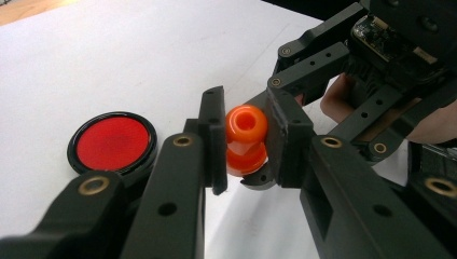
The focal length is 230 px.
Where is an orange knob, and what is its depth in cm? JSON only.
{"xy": [245, 119], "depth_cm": 10.8}
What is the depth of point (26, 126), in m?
0.205
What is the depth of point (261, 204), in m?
0.187
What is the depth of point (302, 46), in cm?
14.0
